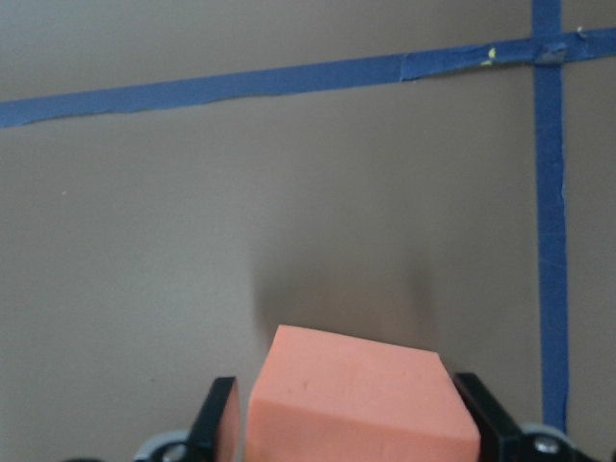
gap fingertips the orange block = 0.05 meters.
